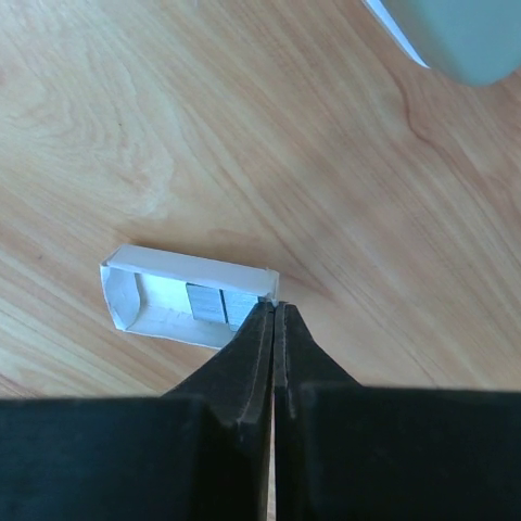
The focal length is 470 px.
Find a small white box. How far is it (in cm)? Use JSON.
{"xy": [144, 274], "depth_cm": 15.1}
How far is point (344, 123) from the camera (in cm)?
14.7
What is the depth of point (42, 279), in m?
0.17
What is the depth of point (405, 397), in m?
0.03
